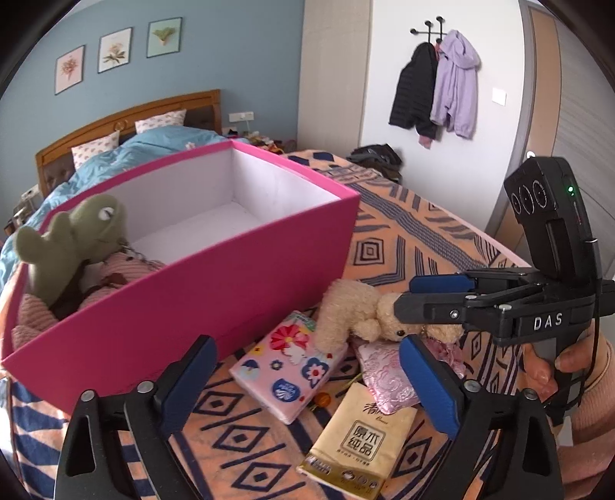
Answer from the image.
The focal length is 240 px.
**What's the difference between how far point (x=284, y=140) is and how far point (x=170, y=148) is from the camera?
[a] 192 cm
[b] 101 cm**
b

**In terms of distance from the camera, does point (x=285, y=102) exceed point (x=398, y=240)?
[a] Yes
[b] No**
a

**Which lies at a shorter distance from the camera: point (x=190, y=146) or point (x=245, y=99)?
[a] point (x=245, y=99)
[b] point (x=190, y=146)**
b

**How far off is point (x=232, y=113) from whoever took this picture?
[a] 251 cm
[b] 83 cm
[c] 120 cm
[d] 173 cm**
d

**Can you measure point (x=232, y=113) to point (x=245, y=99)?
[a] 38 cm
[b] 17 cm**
b

